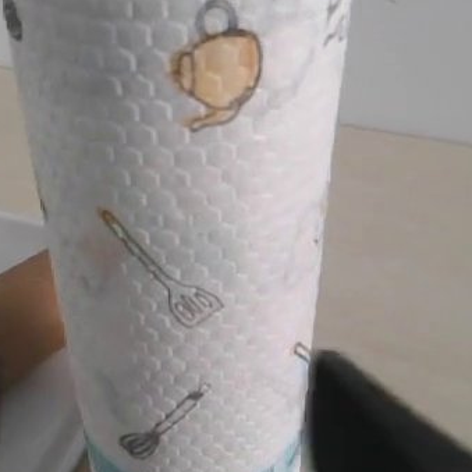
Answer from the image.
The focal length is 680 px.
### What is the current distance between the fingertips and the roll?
About 67 mm from the roll.

